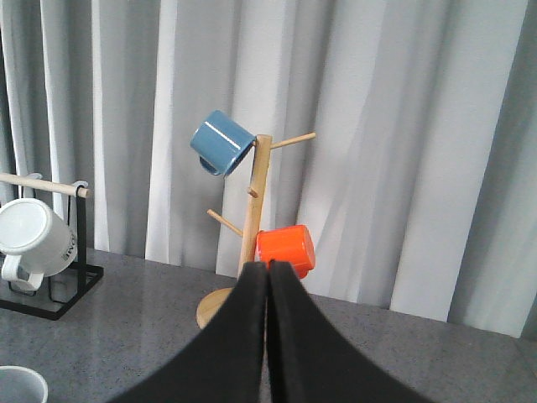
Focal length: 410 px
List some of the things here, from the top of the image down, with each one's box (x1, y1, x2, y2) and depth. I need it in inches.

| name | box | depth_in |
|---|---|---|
| white curtain | [0, 0, 537, 337] | 25.7 |
| blue mug | [190, 110, 255, 176] | 21.5 |
| wooden mug tree | [196, 133, 315, 328] | 25.5 |
| black metal rack | [0, 186, 104, 321] | 27.1 |
| white mug | [0, 198, 77, 291] | 20.7 |
| red mug | [256, 225, 315, 279] | 22.6 |

